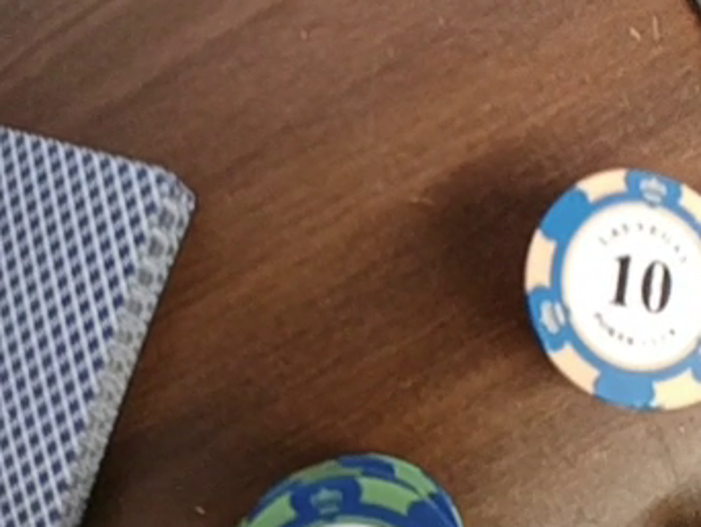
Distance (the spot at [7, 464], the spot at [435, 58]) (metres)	0.125
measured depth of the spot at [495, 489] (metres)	0.132
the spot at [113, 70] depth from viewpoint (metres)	0.154
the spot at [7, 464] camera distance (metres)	0.120
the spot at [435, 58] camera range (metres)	0.151
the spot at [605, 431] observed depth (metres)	0.133
